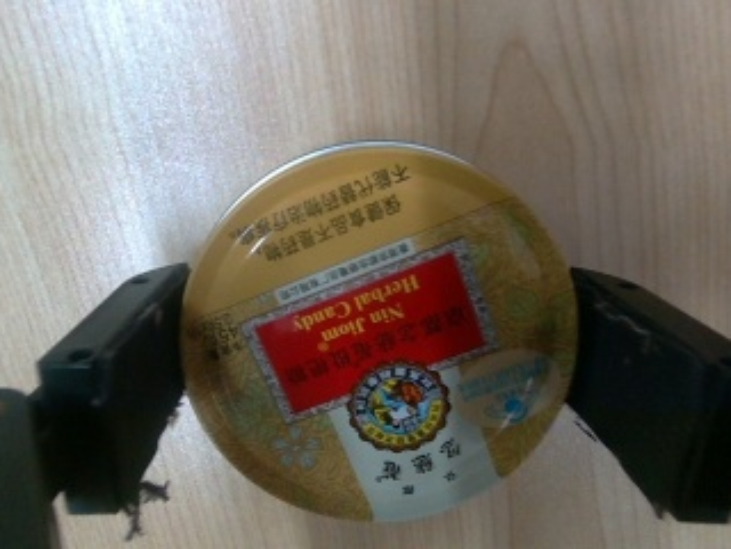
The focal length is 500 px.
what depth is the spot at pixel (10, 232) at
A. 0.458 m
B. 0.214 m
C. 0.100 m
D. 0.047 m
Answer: C.
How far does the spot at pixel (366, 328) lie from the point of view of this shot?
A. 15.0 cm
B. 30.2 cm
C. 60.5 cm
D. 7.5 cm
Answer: D.
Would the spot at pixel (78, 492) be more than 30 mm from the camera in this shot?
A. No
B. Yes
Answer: B.
